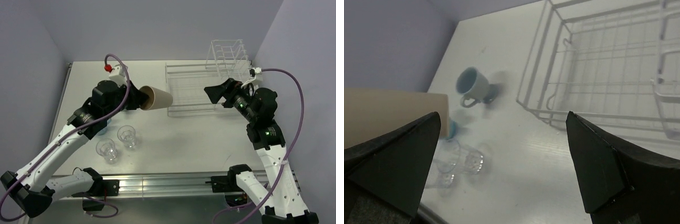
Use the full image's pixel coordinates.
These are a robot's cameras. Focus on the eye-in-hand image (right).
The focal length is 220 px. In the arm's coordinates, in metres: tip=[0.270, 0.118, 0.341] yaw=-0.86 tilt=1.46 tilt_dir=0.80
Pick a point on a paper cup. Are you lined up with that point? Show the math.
Paper cup: at (386, 114)
Spot straight below the gripper: (623, 184)
Gap right in the picture ≈ -0.180 m
Gap up in the picture ≈ 0.052 m
Picture right, in the arm's axes = (cos(yaw), sin(yaw)) = (cos(-0.86), sin(-0.86)) = (0.652, -0.758)
Picture up, in the arm's axes = (-sin(yaw), cos(yaw)) = (0.758, 0.652)
Move = gap right · picture right + gap up · picture up = -0.180 · (0.652, -0.758) + 0.052 · (0.758, 0.652) = (-0.078, 0.170) m
Target = tip + move = (0.270, 0.118) + (-0.078, 0.170) = (0.192, 0.288) m
Length of the move = √((-0.078)² + 0.170²) = 0.187 m
Lined up (within 0.02 m)? 0.187 ≥ 0.02, so no
